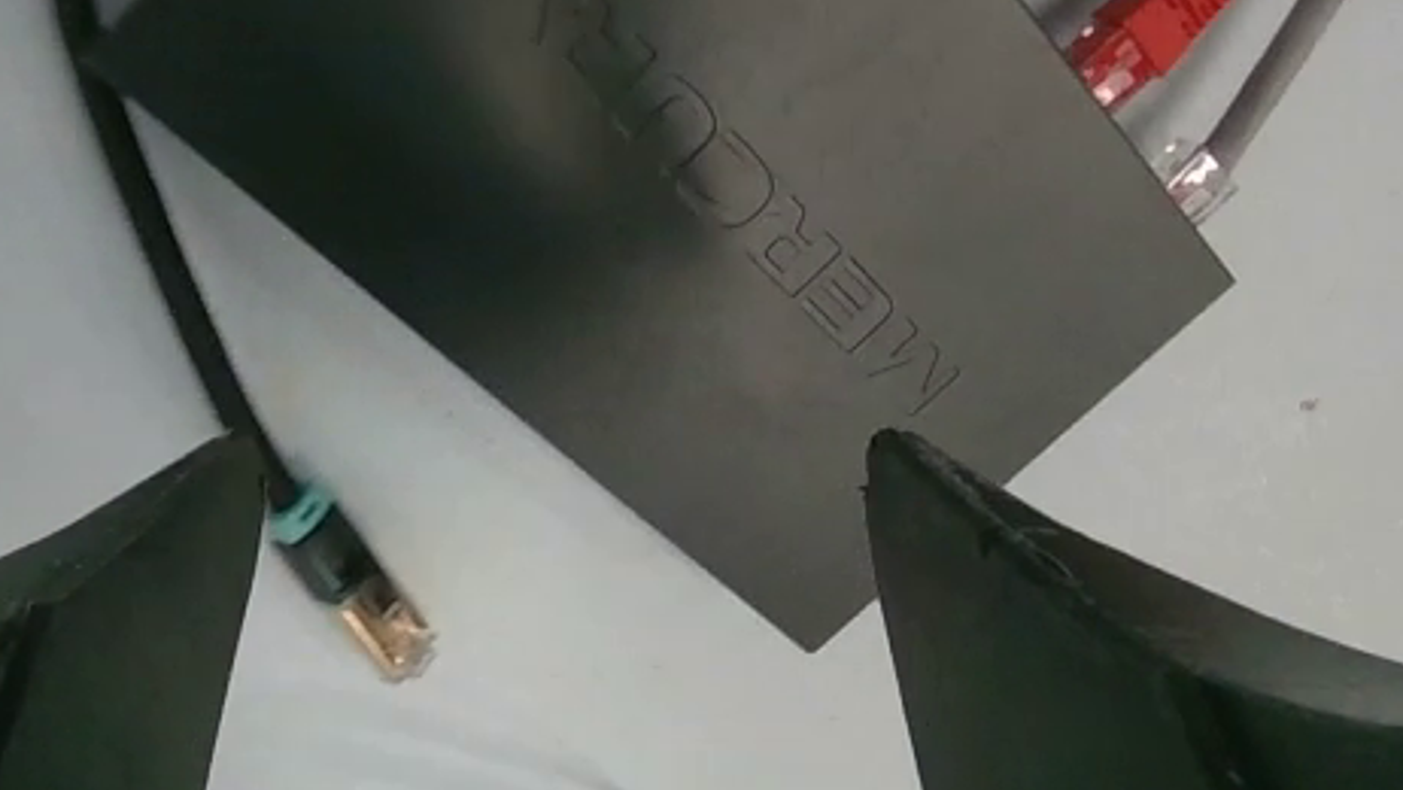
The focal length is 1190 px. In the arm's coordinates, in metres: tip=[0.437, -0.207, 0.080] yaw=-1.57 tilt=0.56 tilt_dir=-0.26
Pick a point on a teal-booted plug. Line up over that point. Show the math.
Teal-booted plug: at (350, 587)
Going straight down, the gripper lands at: (515, 335)
Offset right in the picture: about -0.030 m
Offset up in the picture: about -0.055 m
Picture right, in the arm's axes = (cos(yaw), sin(yaw)) = (cos(-1.57), sin(-1.57)) = (0.001, -1.000)
Picture up, in the arm's axes = (-sin(yaw), cos(yaw)) = (1.000, 0.001)
Move = offset right * picture right + offset up * picture up = -0.030 * (0.001, -1.000) + (-0.055) * (1.000, 0.001) = (-0.055, 0.030) m
New position = tip + move = (0.437, -0.207) + (-0.055, 0.030) = (0.382, -0.177) m
Length of the move = sqrt((-0.055)^2 + 0.030^2) = 0.063 m
Already lined up (within 0.02 m)? 0.063 >= 0.02, so no
